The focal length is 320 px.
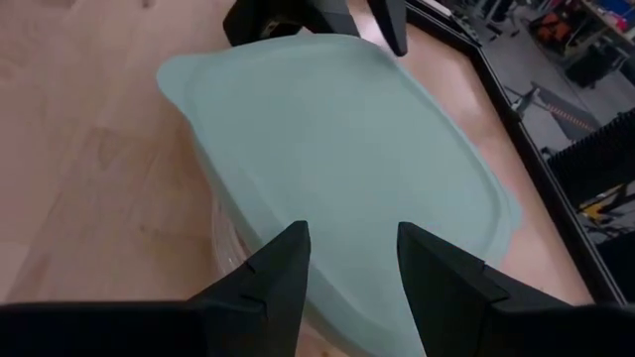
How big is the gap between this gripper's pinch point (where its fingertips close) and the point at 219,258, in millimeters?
97

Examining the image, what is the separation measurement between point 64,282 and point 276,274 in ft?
0.414

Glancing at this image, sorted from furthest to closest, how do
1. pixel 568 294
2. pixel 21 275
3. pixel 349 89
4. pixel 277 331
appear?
pixel 568 294, pixel 349 89, pixel 21 275, pixel 277 331

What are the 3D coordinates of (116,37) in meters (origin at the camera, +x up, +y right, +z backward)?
(0.101, -0.143, -0.225)

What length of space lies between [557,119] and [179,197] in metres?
3.922

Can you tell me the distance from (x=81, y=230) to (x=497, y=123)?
1.673ft

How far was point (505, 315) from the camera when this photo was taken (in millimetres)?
53

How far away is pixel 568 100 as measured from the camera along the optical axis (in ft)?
11.598

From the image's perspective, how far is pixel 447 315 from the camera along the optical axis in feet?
0.236

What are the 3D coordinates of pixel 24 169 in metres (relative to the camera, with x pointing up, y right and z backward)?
(0.005, -0.143, -0.155)

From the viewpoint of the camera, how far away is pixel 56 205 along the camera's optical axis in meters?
0.153

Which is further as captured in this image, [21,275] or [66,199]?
[66,199]

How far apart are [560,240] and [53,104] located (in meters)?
0.488

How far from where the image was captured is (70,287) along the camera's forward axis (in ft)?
0.457

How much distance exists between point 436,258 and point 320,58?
0.487ft

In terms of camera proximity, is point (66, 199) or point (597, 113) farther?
point (597, 113)

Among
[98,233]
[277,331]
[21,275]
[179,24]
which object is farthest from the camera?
[179,24]

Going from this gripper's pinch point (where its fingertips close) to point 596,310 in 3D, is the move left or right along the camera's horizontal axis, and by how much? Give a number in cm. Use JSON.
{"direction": "right", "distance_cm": 2.2}

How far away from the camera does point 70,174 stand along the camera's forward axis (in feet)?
0.536

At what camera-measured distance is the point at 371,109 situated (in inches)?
7.38

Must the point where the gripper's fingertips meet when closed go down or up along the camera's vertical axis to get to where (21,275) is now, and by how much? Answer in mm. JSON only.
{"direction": "down", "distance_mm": 22}

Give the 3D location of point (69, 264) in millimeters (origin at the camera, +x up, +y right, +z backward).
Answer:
(-38, -112, -143)

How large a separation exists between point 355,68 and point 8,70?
0.195 m

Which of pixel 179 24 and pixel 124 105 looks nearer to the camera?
pixel 124 105

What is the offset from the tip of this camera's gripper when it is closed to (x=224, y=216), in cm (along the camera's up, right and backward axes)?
(-0.4, -6.7, -8.3)

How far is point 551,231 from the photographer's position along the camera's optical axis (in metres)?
0.376

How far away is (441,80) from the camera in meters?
0.459
